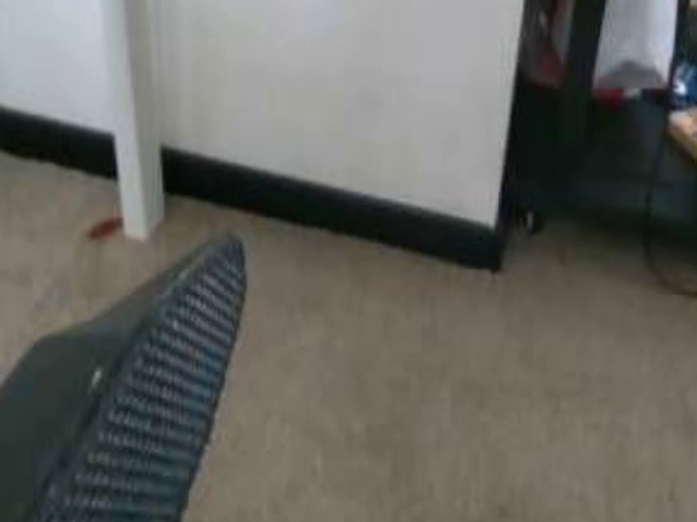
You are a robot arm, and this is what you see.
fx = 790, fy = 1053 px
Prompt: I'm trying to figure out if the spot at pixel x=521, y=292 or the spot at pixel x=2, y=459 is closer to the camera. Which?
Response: The spot at pixel x=2, y=459

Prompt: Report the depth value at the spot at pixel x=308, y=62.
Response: Approximately 93.3 cm

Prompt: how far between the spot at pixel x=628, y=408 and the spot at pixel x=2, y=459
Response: Approximately 83.4 cm

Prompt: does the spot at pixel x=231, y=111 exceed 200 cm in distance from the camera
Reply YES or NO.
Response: NO

